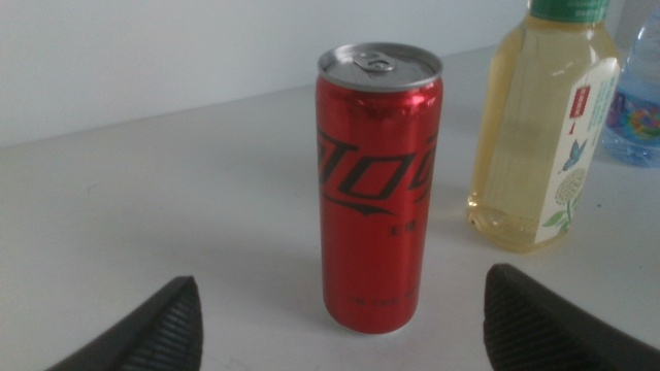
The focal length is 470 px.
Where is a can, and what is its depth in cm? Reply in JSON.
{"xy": [378, 186], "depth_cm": 20.2}
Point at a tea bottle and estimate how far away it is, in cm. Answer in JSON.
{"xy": [541, 123], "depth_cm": 27.5}
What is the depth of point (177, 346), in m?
0.101
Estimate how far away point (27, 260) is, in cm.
32.2
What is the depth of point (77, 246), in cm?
33.4
